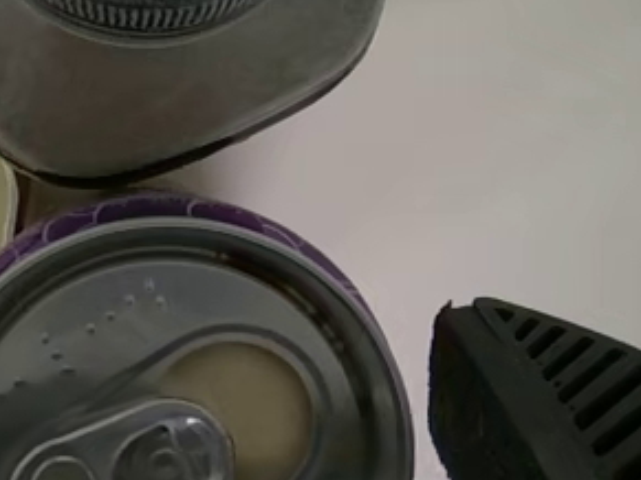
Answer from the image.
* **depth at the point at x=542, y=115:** 262 millimetres
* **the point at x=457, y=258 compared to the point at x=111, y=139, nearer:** the point at x=111, y=139
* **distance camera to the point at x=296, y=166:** 246 millimetres
